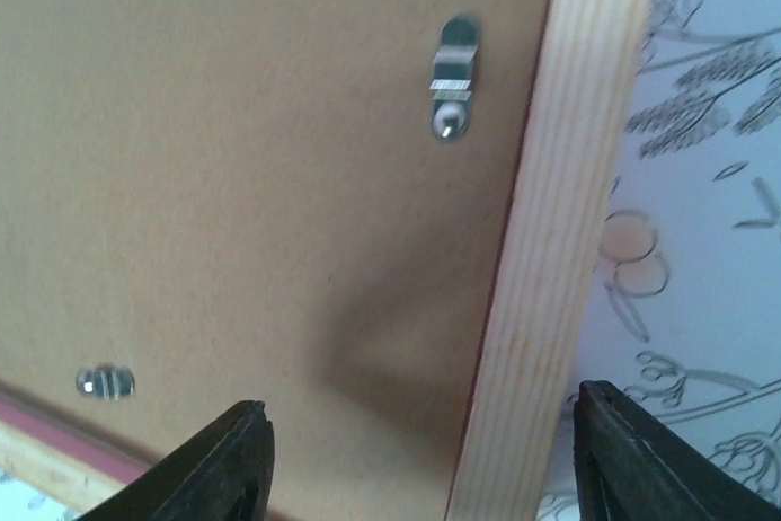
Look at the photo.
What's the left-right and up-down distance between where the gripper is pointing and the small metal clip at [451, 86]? right by 0.9 centimeters and up by 6.1 centimeters
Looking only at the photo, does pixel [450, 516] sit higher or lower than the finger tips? lower
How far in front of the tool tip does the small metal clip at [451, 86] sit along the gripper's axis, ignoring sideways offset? 3.0 centimeters
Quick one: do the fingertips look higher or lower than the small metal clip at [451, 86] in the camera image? lower
